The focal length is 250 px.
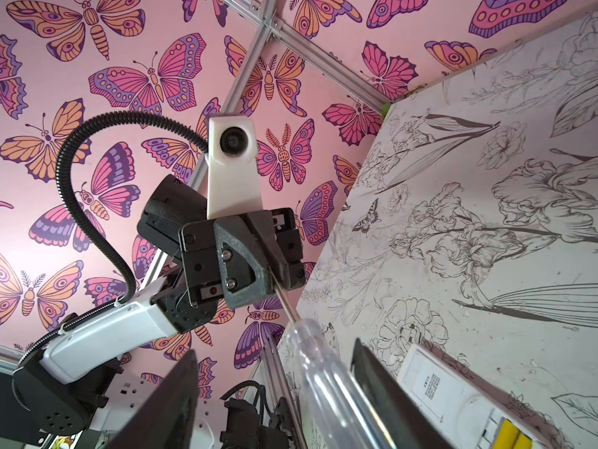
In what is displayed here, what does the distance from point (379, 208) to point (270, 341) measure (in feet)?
1.619

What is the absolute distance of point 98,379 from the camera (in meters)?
0.350

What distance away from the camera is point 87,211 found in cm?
59.8

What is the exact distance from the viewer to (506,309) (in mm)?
292

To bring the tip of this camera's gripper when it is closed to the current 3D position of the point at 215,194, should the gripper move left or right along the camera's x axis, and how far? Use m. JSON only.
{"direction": "left", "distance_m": 0.058}

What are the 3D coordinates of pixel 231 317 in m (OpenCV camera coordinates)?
(-0.202, 0.258, 0.739)

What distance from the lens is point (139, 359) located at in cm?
67.9

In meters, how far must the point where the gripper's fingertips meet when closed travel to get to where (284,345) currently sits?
0.635

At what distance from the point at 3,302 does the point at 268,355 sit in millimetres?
692

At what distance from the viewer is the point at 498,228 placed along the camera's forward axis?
0.333 meters

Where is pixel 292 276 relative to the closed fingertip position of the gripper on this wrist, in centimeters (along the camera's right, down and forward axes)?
(0.3, -0.6, 12.7)

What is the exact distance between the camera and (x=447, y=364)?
1.012ft

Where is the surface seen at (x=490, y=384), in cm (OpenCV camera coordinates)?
(19.1, 15.0, 27.9)

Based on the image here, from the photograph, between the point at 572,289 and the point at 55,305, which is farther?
the point at 55,305

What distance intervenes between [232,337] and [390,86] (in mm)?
798

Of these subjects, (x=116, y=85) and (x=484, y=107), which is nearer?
(x=484, y=107)

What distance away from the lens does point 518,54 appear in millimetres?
414

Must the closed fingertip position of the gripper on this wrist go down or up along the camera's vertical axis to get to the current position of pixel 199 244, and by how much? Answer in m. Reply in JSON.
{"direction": "up", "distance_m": 0.034}

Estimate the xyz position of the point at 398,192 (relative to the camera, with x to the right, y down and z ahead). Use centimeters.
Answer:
(19.6, -6.2, 53.1)

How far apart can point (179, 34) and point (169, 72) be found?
3.56 inches

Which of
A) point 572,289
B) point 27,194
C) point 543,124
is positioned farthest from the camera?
point 27,194

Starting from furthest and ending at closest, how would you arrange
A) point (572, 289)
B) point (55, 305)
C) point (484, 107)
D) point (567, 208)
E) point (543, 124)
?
point (55, 305) → point (484, 107) → point (543, 124) → point (567, 208) → point (572, 289)

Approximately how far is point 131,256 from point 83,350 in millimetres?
387

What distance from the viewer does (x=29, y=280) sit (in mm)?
579

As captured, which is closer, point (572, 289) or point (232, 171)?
point (232, 171)

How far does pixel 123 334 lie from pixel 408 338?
38.1 cm

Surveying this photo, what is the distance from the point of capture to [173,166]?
639mm
